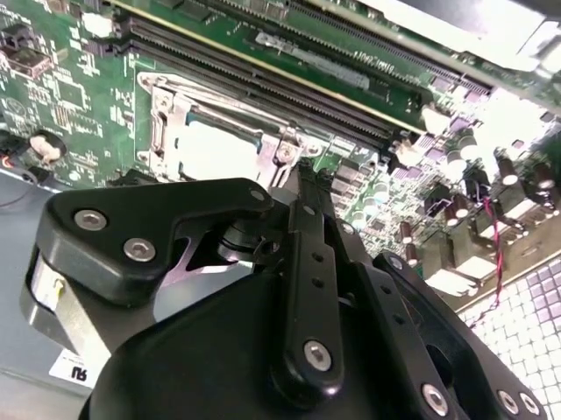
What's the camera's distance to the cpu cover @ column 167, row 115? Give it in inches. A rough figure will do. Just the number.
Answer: 7
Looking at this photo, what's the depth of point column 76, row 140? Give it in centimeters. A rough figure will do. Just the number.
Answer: 22
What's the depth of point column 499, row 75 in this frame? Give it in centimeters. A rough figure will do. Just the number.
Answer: 8
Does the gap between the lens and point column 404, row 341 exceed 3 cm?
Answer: yes
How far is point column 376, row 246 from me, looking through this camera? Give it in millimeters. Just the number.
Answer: 232
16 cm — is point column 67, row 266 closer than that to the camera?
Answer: yes
